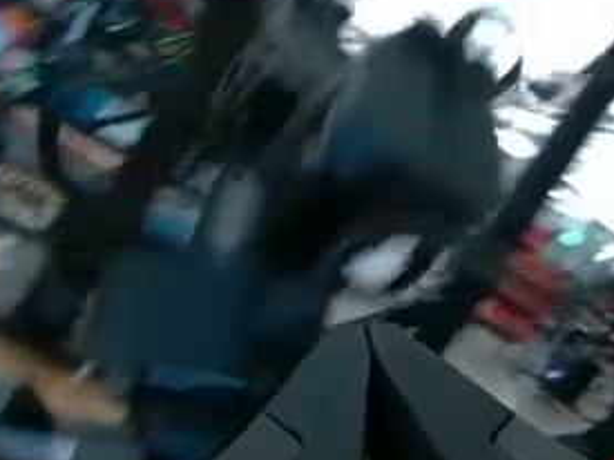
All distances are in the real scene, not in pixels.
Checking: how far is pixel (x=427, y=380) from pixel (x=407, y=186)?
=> 5.5 inches
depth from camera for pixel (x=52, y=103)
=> 68.6 inches
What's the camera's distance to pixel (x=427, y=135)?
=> 8.9 inches
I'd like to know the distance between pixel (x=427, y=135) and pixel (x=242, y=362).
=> 3.6 inches
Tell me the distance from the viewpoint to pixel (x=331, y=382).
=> 3.2 inches
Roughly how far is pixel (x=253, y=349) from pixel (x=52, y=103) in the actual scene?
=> 65.6 inches
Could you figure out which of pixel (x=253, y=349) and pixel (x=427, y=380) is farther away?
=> pixel (x=253, y=349)
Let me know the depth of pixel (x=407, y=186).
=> 8.6 inches
